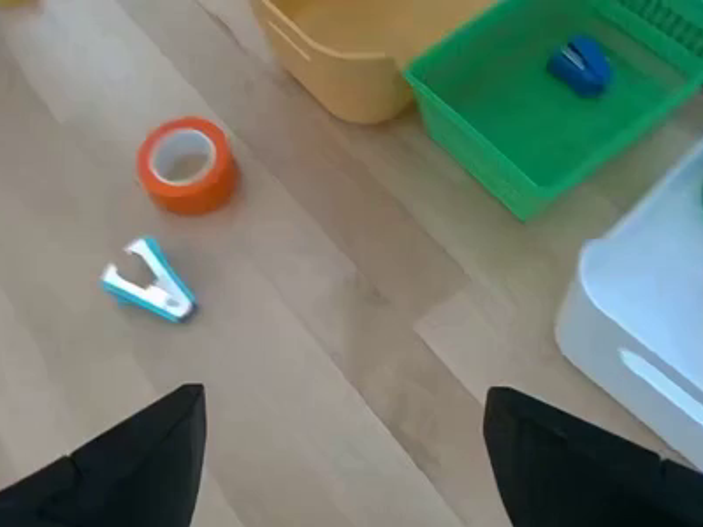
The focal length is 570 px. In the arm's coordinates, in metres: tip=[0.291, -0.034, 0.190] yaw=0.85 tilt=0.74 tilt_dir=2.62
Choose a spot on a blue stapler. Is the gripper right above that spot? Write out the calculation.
Blue stapler: at (582, 65)
Where the gripper would land: (387, 487)
Error right in the image ≈ 0.131 m
Error up in the image ≈ 0.244 m
Image right, in the arm's axes = (cos(yaw), sin(yaw)) = (cos(0.85), sin(0.85)) = (0.660, 0.751)
Image up, in the arm's axes = (-sin(yaw), cos(yaw)) = (-0.751, 0.660)
Move = error right × image right + error up × image up = 0.131 × (0.660, 0.751) + 0.244 × (-0.751, 0.660) = (-0.097, 0.259) m
New position = tip + move = (0.291, -0.034) + (-0.097, 0.259) = (0.194, 0.225) m
Distance to move = √((-0.097)² + 0.259²) = 0.277 m
Lined up (within 0.02 m)? 0.277 ≥ 0.02, so no
